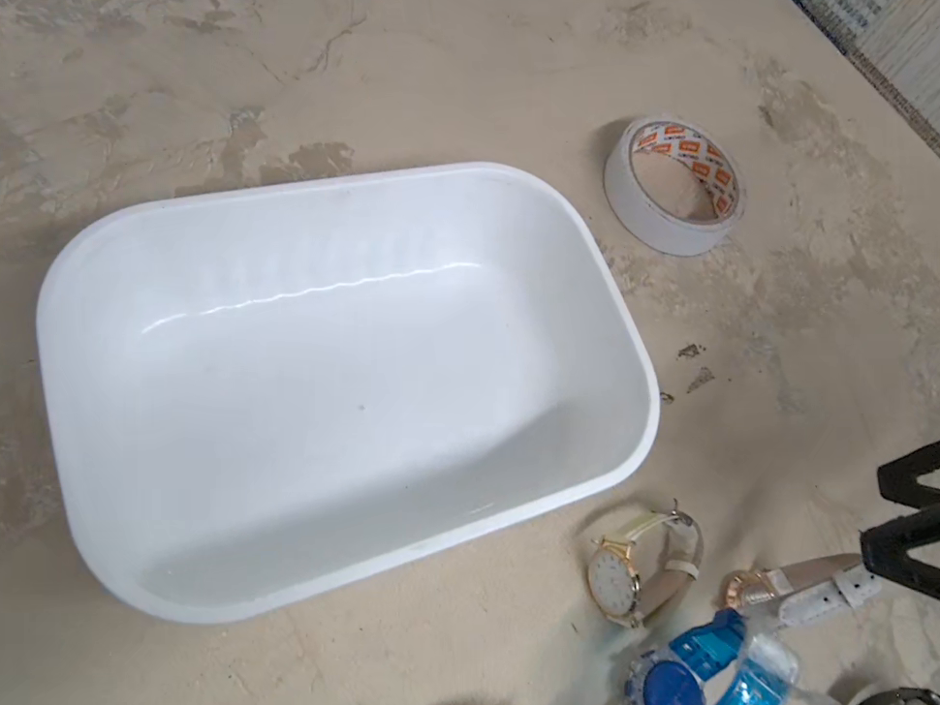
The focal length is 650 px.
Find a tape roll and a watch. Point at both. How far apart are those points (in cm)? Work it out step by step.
Tape roll: pixel (660, 135), depth ≈ 43.5 cm
Watch: pixel (627, 598), depth ≈ 30.0 cm
Offset in the image plane ≈ 25.8 cm
Depth offset = 43.5 - 30.0 = 13.5 cm
Total distance = √(offset in the image plane² + depth offset²) = √(25.8² + 13.5²) = 29.1 cm
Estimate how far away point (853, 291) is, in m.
0.448
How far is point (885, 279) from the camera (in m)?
0.462
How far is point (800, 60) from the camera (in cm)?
54.1
